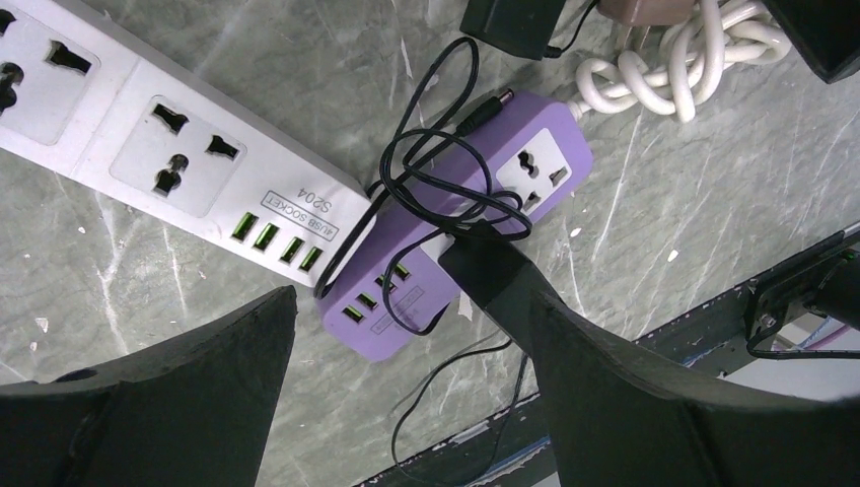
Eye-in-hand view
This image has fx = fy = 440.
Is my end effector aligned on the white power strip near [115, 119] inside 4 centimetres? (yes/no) no
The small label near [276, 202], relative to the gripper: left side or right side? left
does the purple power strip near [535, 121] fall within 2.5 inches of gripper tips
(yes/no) no
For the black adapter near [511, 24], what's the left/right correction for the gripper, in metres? 0.040 metres right
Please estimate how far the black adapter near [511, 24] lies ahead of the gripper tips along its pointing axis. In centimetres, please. approximately 10.8 centimetres
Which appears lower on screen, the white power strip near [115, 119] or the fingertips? the fingertips
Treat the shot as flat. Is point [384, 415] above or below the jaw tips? below
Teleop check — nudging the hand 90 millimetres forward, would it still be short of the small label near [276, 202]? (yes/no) no
